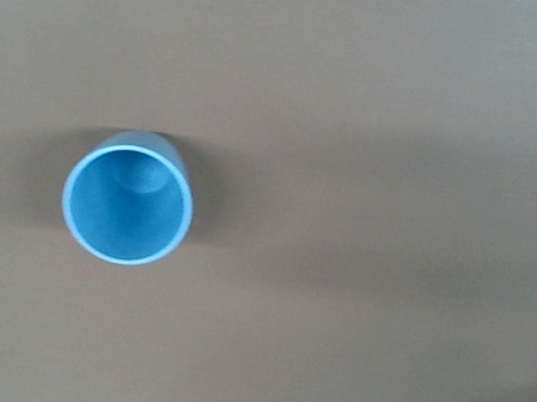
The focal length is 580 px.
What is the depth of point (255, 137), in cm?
44.9
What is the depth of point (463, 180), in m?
0.461
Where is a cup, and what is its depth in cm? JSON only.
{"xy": [126, 193], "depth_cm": 45.4}
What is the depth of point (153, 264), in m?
0.487
